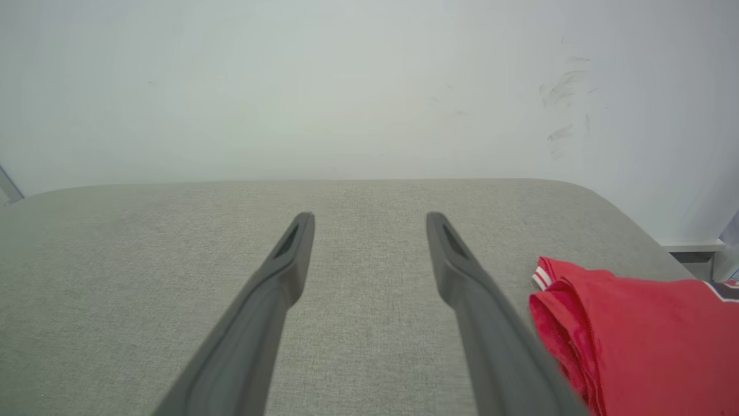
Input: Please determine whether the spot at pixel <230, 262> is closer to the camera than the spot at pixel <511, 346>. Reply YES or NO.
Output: NO
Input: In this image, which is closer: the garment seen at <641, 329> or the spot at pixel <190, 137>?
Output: the garment seen at <641, 329>
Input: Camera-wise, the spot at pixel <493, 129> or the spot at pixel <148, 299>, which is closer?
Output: the spot at pixel <148, 299>
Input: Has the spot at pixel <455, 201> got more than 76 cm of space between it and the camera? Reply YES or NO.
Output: NO
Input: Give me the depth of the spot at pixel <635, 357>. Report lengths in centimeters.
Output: roughly 18.0 cm
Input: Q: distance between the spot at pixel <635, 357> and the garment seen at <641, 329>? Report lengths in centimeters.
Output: roughly 2.7 cm
